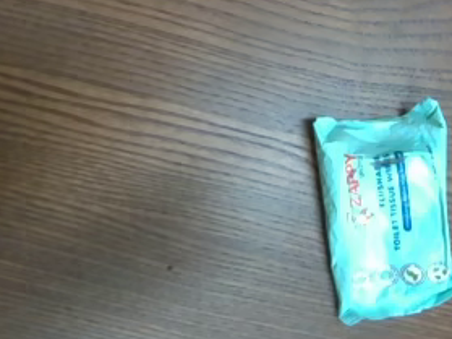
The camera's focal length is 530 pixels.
Would the teal packet make it through a 17 cm-wide passage?
yes
How long is the teal packet please in centimeters? Leave out the unit.
12.0
How far from the camera would you say the teal packet is in centimeters? Leave out the unit.
31.0
